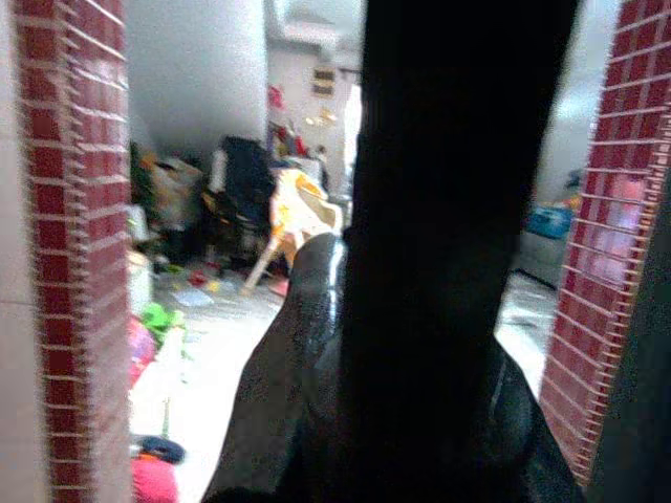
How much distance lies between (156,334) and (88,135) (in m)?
0.65

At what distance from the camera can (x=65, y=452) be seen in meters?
0.66

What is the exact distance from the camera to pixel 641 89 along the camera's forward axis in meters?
0.69

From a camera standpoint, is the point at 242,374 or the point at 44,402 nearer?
the point at 242,374

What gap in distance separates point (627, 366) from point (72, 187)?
2.890ft

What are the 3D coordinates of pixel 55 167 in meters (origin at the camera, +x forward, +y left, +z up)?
(0.555, 0.366, 0.107)

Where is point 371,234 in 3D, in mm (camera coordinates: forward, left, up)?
(55, -4, 2)

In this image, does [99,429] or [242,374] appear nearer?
[242,374]

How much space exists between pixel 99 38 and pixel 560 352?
3.052 feet

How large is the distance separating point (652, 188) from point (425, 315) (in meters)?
0.78

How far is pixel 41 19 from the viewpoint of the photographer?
511mm

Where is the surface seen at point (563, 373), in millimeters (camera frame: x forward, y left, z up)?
(807, -427, -234)

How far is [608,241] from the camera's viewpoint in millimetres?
728

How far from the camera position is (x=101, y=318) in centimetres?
61.4

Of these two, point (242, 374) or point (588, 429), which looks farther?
point (588, 429)

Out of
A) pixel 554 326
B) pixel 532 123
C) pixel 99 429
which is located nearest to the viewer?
pixel 532 123

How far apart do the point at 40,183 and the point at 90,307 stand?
17.7 centimetres

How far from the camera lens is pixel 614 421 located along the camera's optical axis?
728mm

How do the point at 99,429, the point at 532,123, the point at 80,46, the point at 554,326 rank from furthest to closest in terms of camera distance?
the point at 554,326
the point at 99,429
the point at 80,46
the point at 532,123

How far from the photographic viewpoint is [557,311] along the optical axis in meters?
0.84

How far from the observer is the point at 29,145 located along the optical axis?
54.7 centimetres

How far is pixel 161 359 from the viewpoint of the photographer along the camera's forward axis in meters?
1.04

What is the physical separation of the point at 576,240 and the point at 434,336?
2.835ft
